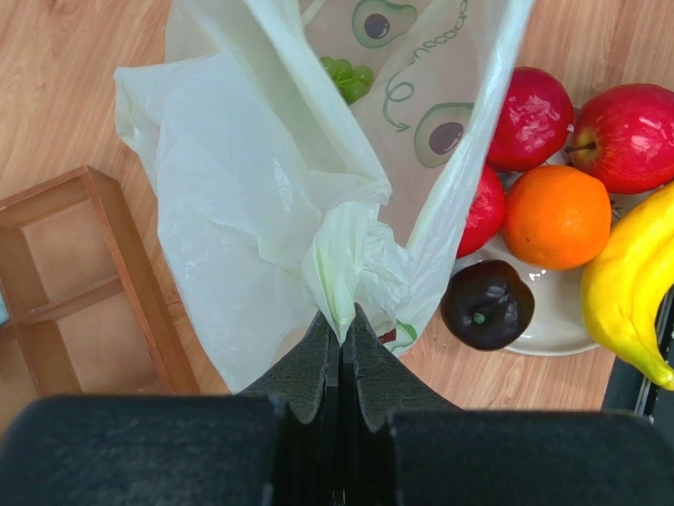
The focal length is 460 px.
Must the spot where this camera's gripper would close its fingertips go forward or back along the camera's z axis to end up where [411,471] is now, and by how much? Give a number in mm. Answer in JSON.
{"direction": "back", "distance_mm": 118}

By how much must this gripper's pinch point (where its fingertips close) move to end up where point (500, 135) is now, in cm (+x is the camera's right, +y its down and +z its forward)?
(11.2, -10.2, 16.6)

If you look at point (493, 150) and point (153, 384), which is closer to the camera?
point (493, 150)

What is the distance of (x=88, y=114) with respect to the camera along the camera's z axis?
39.8cm

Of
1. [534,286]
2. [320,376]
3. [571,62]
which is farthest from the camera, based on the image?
[571,62]

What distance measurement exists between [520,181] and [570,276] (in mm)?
100

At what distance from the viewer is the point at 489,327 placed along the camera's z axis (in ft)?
1.02

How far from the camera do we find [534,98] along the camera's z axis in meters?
0.31

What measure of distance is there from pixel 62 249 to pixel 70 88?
142 millimetres

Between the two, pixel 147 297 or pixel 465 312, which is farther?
pixel 147 297

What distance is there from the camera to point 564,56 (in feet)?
1.29

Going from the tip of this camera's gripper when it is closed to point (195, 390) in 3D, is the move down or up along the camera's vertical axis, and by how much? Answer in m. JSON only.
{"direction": "down", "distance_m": 0.088}

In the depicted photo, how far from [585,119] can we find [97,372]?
42.9cm

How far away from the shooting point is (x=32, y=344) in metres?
0.34

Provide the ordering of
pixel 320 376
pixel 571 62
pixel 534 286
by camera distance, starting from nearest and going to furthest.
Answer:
pixel 320 376 < pixel 534 286 < pixel 571 62

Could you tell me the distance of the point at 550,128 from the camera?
312 millimetres

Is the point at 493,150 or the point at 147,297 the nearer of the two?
the point at 493,150

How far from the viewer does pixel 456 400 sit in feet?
1.20

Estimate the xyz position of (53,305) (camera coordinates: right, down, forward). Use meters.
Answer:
(-0.208, 0.039, 0.335)

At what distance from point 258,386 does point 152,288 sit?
0.31 meters

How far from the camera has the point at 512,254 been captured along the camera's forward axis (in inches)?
13.36

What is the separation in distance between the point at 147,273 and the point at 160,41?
8.05 inches

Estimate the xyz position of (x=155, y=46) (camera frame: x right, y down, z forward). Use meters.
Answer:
(-0.159, -0.181, 0.402)

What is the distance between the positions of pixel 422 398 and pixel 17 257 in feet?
1.29

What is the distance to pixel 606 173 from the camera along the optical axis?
1.072 ft

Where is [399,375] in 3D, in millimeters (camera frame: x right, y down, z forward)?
(12, 24, 88)

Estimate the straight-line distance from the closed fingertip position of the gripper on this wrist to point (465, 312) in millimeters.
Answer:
188
